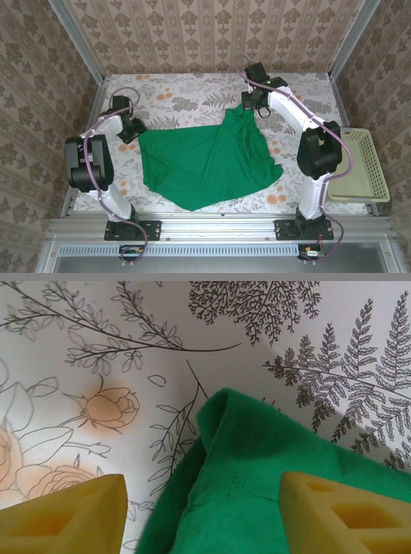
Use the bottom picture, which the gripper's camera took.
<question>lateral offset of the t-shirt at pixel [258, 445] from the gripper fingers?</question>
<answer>Right 2.1 centimetres.</answer>
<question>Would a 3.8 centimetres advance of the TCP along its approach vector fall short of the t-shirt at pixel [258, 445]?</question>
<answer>Nope.</answer>
